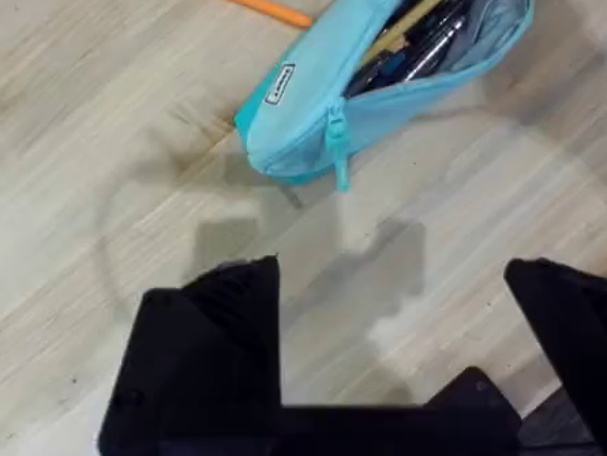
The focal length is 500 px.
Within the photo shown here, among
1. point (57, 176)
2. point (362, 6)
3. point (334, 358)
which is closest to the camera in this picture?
point (362, 6)

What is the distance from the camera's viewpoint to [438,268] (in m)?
0.436

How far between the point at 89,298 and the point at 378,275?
24.2 cm

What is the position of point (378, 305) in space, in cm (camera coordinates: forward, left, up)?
(43.0, -6.4, -6.6)

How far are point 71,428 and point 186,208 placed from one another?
205 mm

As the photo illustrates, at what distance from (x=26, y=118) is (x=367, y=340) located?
1.094 ft

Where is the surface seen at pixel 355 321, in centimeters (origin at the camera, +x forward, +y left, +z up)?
(42.8, -4.4, -8.0)

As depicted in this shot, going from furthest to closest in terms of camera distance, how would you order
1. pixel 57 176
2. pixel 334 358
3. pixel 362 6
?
pixel 334 358 > pixel 57 176 > pixel 362 6

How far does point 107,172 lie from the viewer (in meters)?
0.395

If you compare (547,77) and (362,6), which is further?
(547,77)

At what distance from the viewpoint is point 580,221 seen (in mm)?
451

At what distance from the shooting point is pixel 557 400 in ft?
1.495

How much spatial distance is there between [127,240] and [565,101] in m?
0.392

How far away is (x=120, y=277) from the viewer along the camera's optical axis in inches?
15.74

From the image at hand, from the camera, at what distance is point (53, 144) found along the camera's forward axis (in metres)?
0.388

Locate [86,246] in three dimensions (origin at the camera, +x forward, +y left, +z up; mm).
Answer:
(395, 176, -15)

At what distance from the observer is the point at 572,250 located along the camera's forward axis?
0.451m

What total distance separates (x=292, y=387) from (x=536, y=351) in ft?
0.722

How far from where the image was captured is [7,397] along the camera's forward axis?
0.392 m

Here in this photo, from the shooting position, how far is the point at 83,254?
0.395 m

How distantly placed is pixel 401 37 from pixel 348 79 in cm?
9.7

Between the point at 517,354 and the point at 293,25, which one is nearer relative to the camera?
the point at 293,25

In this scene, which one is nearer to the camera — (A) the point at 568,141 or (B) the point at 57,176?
(B) the point at 57,176
